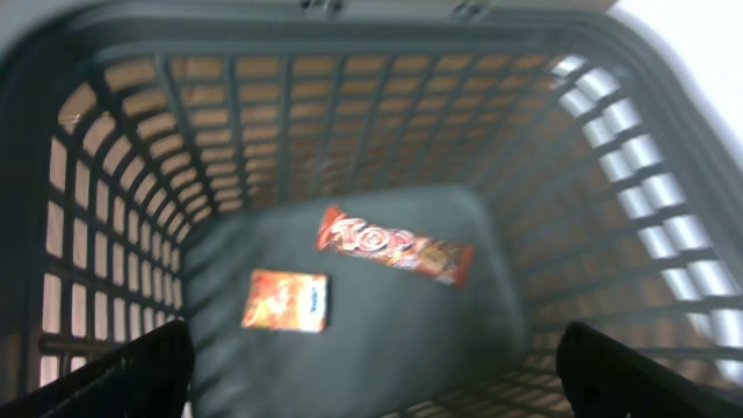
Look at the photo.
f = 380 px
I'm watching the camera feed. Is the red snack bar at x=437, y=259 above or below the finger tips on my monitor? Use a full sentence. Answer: The red snack bar at x=437, y=259 appears above the finger tips in the photo.
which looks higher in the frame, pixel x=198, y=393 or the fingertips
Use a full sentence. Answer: The fingertips are higher in the frame.
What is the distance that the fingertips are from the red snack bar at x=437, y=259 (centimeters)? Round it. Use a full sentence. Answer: The red snack bar at x=437, y=259 is located 34 cm from the end effector's fingertips.
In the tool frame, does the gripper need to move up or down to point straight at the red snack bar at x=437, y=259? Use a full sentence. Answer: To aim directly at the red snack bar at x=437, y=259, the end effector must shift, in its own frame, down.
